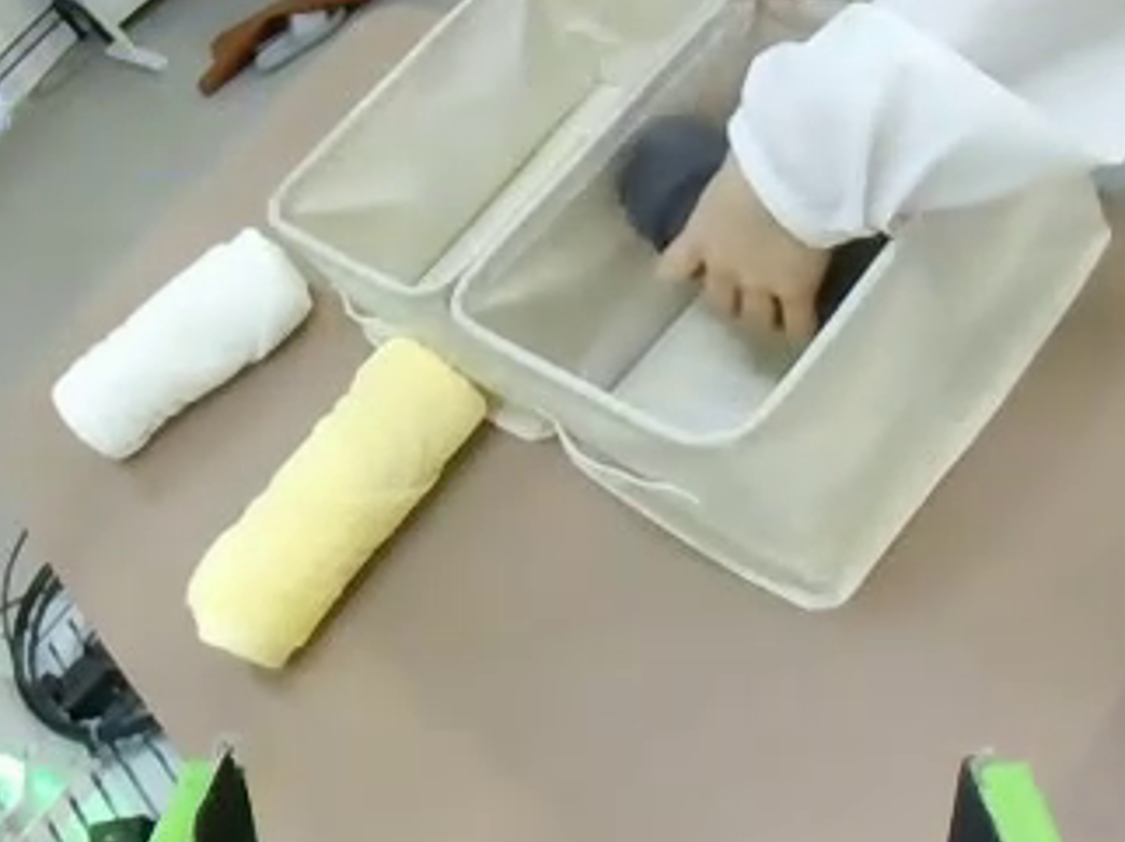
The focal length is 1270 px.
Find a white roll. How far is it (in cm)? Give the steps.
Location: (239, 298)
Endpoints: (146, 303), (211, 385)
Size in the image = √((211 - 146)² + (385 - 303)²) = 105 px
Real size ≈ 8.1 cm
Distance from the camera = focal length × real size / size in the image = 1270 × 8.1 / 105 = 98.0 cm
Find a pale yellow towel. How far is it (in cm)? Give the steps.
Location: (340, 497)
Endpoints: (284, 468), (379, 545)
Size in the image = √((379 - 284)² + (545 - 468)²) = 122 px
Real size ≈ 7.3 cm
Distance from the camera = focal length × real size / size in the image = 1270 × 7.3 / 122 = 76.0 cm
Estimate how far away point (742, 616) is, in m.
0.63
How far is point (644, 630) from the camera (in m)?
0.66
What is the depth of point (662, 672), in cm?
63.8
